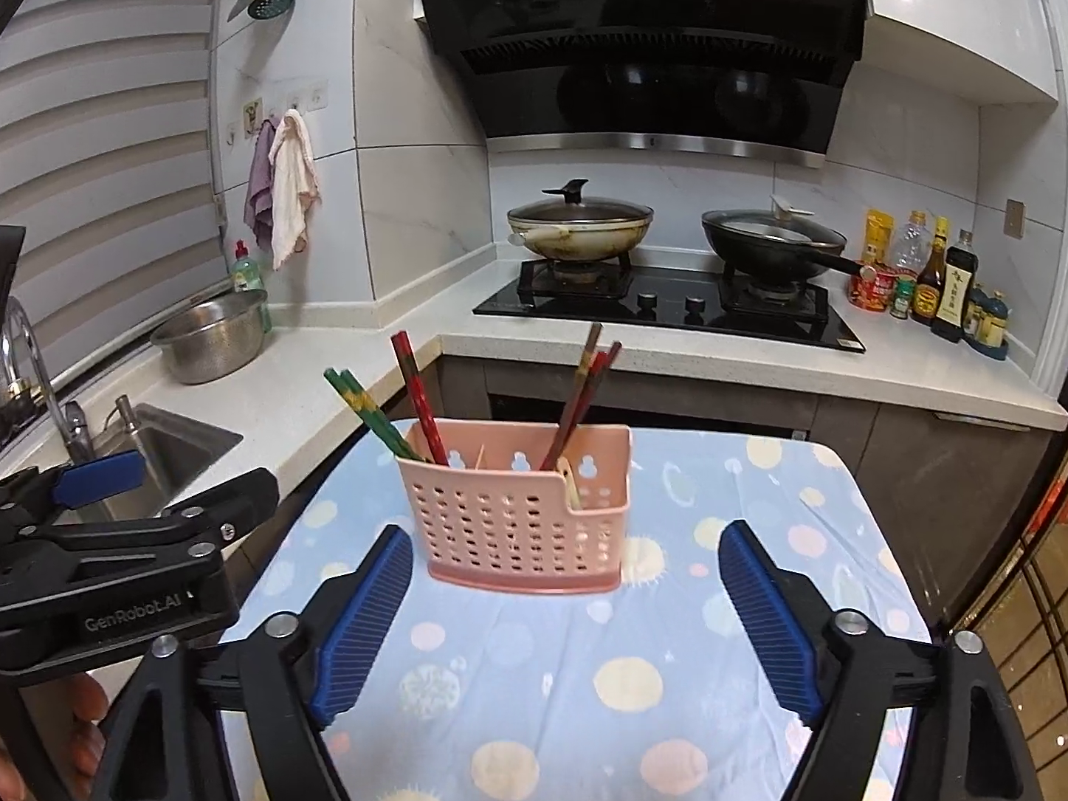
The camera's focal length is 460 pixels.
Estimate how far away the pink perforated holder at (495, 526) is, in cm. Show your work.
True span ≈ 17.7 cm
Edges: (410, 503), (627, 511)
Apparent span = √((627 - 410)² + (511 - 503)²) = 217 px
Distance from the camera = focal length · true span / apparent span = 460 · 17.7 / 217 = 37.5 cm
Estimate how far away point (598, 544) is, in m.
0.368
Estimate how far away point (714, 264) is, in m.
1.131
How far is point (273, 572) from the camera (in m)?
0.391
